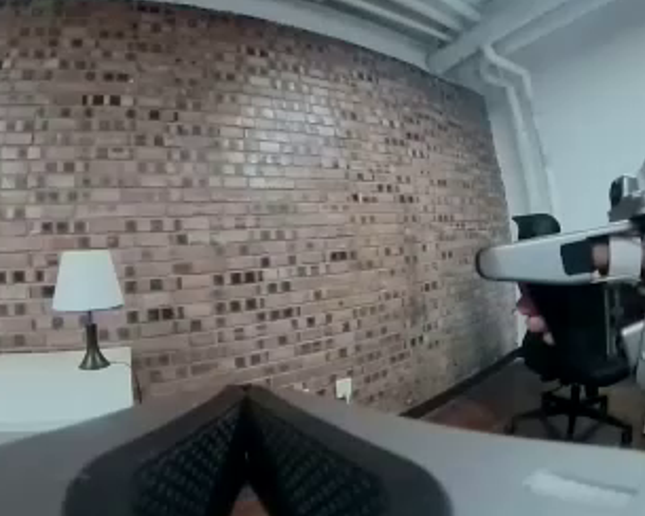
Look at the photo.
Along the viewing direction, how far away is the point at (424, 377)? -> I'd say 202.1 cm.
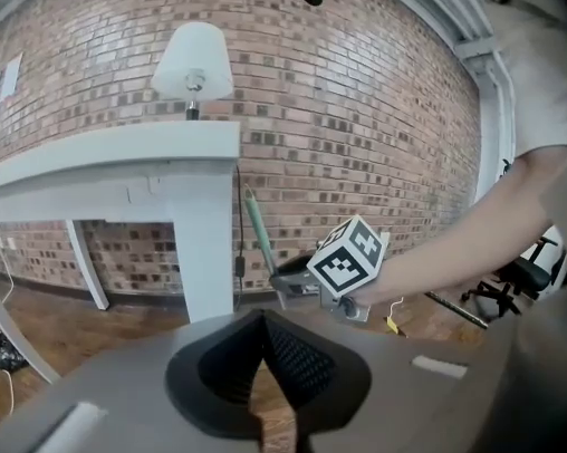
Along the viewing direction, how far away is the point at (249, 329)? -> I'd say 8.6 cm.
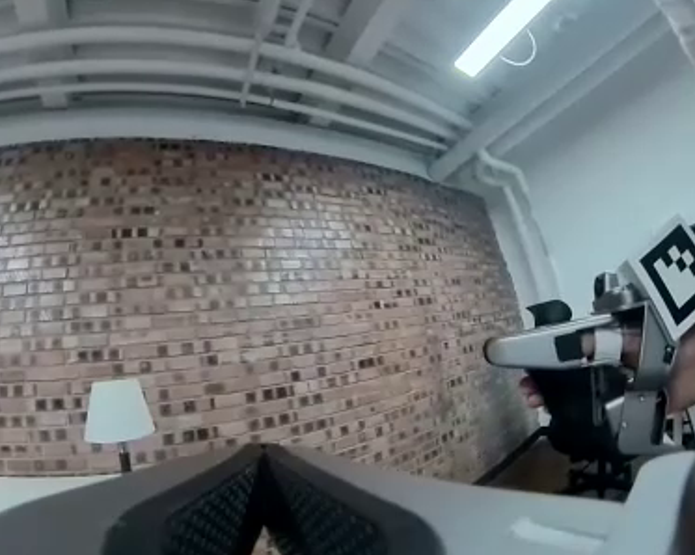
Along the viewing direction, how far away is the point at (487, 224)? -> I'd say 290.7 cm.
